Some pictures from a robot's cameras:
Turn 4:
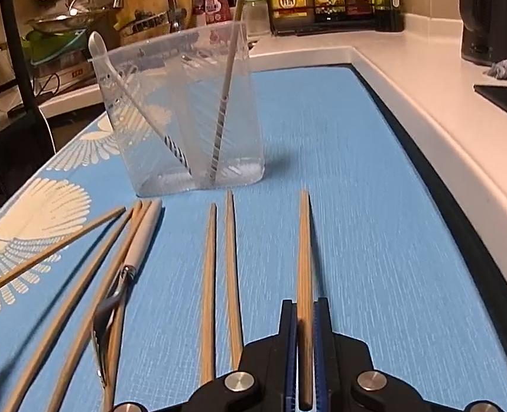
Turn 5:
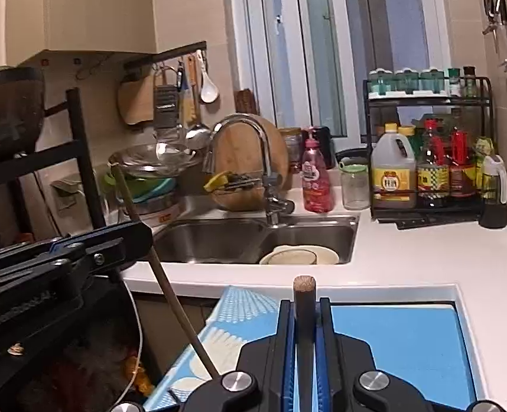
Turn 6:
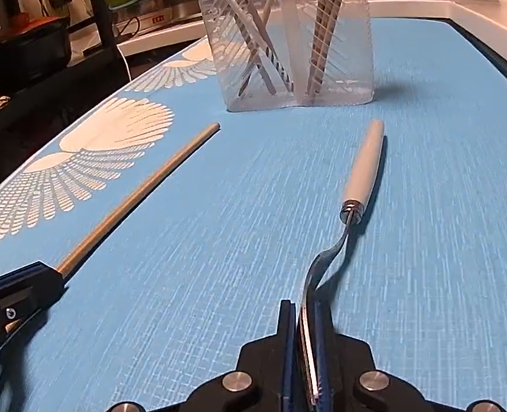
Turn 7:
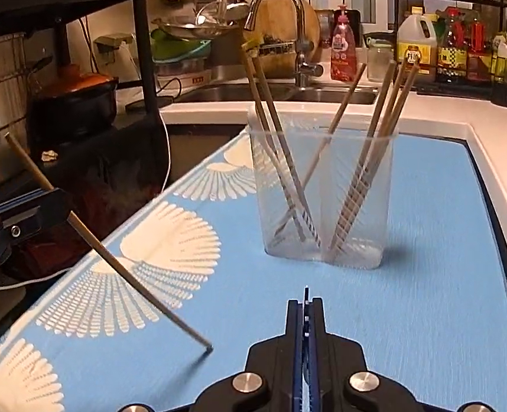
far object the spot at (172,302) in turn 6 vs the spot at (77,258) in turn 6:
spot at (77,258) in turn 6
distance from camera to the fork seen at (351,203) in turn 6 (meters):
0.168
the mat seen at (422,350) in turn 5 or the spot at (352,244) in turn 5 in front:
mat seen at (422,350) in turn 5
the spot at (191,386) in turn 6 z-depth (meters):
0.117
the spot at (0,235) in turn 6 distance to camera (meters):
0.245
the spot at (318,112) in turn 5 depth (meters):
1.316
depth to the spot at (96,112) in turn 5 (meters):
1.312
